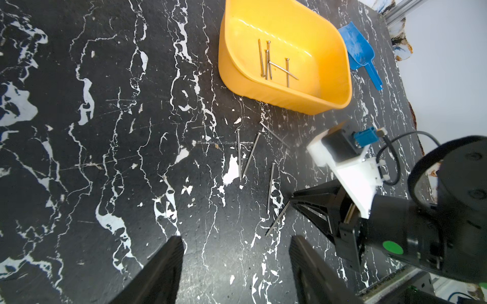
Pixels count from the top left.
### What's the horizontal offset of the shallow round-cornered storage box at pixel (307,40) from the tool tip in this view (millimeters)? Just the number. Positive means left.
-138

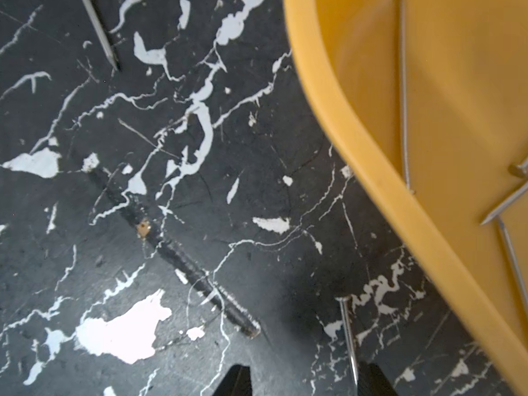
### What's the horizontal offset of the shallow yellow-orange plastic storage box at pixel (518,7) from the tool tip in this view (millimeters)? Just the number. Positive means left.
-83

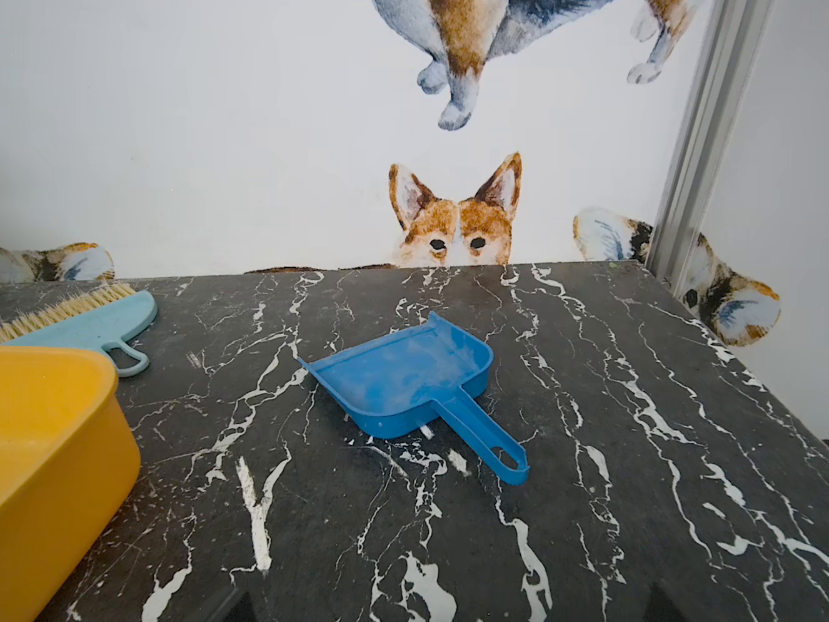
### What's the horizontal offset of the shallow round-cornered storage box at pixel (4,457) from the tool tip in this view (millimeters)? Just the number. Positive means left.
274

